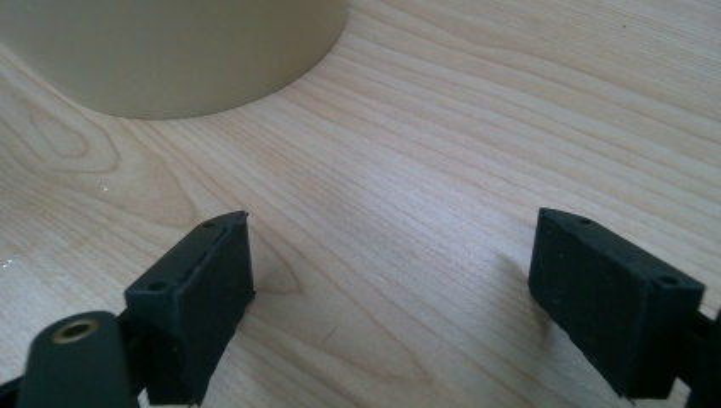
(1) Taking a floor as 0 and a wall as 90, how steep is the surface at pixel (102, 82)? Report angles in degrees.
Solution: 89
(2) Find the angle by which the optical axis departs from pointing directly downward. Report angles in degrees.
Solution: 29
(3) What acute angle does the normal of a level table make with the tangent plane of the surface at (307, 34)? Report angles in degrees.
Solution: 2
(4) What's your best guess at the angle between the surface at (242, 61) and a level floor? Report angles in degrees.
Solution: 90
